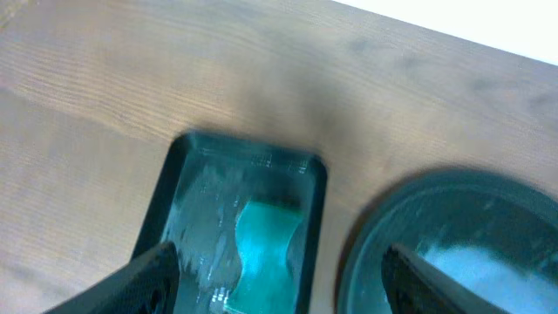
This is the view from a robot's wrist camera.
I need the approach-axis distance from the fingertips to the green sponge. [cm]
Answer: 12.9 centimeters
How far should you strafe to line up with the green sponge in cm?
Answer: Left by 1.5 centimeters
